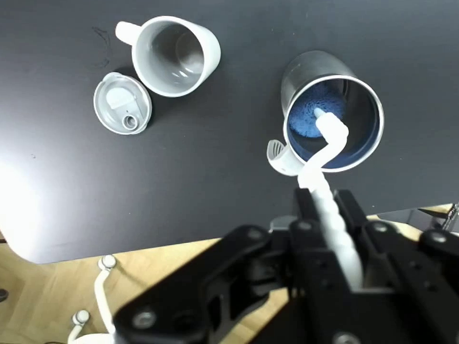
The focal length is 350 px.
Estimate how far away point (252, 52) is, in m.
0.503
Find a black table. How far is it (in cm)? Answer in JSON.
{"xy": [220, 172], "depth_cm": 58.0}
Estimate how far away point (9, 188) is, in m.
0.621
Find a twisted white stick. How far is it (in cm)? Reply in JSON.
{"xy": [328, 209], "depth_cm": 14.9}
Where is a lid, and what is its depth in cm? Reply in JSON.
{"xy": [120, 108], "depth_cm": 53.3}
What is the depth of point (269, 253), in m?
0.119
